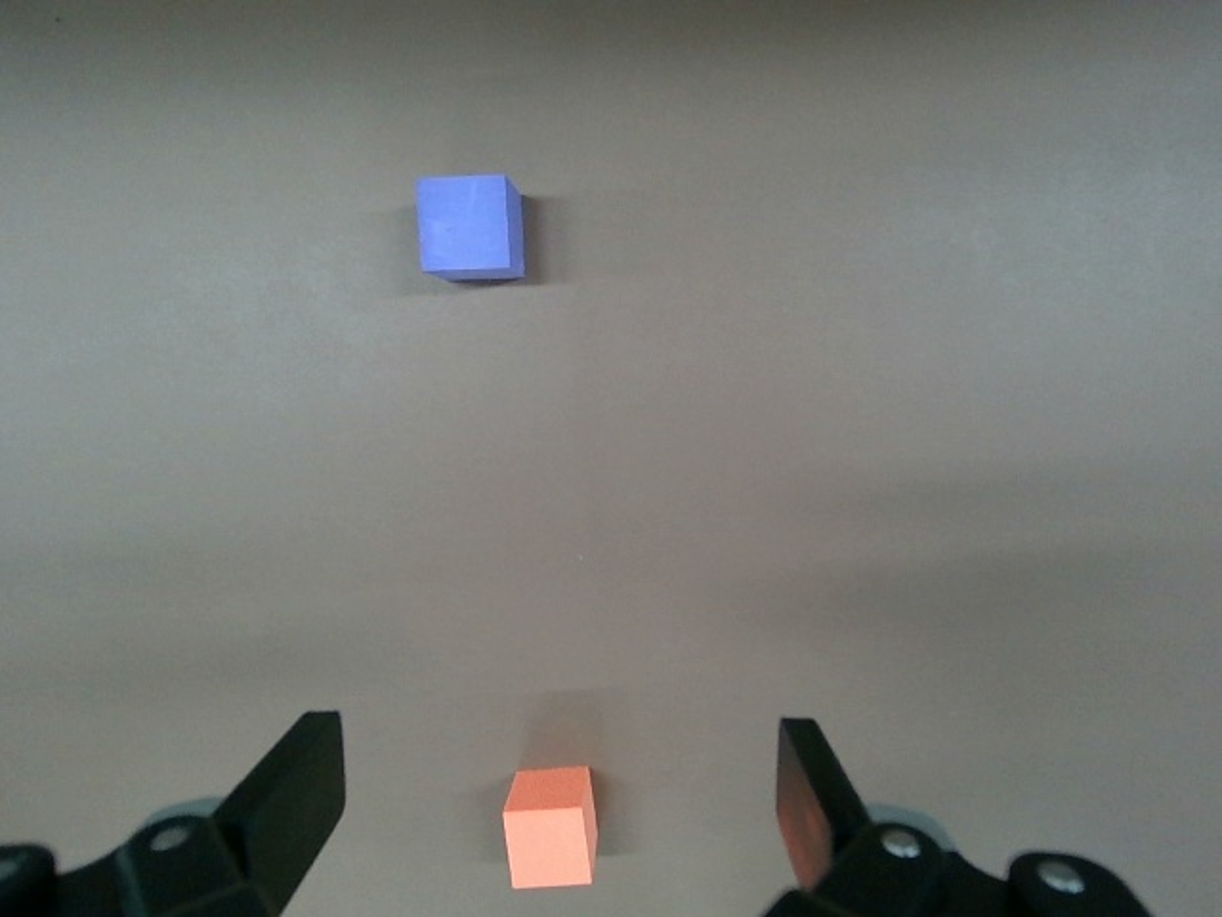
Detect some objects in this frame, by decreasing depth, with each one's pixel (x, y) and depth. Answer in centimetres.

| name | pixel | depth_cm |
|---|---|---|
| orange cube | [548, 816] | 54.3 |
| blue cube | [470, 226] | 48.3 |

